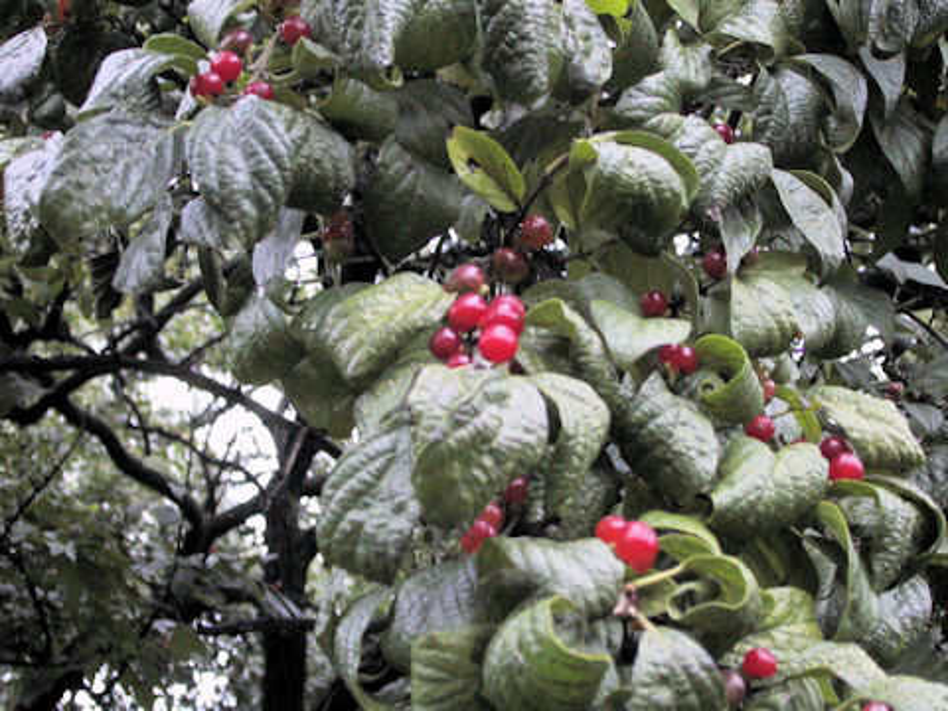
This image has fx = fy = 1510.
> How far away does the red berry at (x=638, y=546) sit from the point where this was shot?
about 28.0 centimetres
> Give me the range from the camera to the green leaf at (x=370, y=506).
about 28.5 centimetres
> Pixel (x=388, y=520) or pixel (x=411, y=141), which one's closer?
pixel (x=388, y=520)
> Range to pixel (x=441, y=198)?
about 33.9 centimetres
